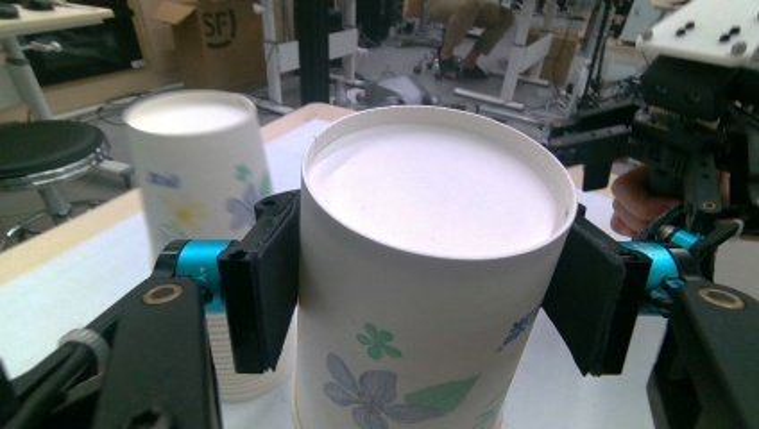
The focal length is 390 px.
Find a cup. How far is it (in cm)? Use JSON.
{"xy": [430, 269], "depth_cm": 6.7}
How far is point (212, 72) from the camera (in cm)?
226.1
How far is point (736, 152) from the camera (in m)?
0.213
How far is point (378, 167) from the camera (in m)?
0.091
